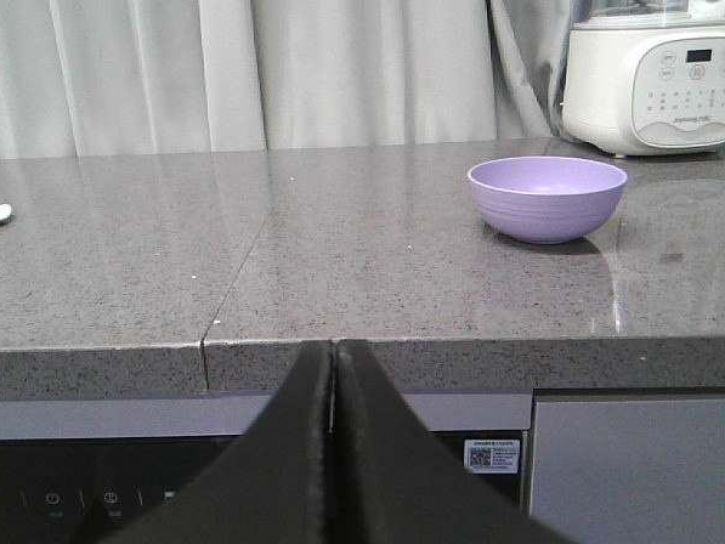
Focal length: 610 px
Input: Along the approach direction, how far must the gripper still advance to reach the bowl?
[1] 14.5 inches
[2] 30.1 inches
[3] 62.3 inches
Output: 1
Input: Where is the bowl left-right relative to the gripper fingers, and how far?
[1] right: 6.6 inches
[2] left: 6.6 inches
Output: 1
